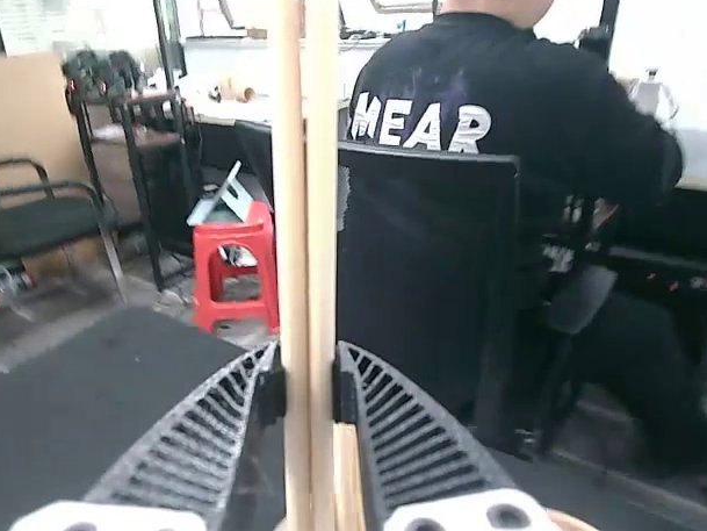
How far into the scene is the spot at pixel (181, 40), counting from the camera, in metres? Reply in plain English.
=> Looks like 2.90 m.
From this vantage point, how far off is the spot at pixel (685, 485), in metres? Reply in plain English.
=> 1.25 m.
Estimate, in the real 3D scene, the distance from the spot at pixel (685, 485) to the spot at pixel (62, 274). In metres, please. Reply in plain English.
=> It's about 2.38 m.
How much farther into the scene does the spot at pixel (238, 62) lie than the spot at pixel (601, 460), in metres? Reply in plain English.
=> Roughly 1.51 m.
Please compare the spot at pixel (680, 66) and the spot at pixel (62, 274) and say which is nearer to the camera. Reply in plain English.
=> The spot at pixel (680, 66) is closer.
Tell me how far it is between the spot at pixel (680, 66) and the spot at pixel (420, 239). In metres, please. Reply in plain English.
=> Close to 1.51 m.
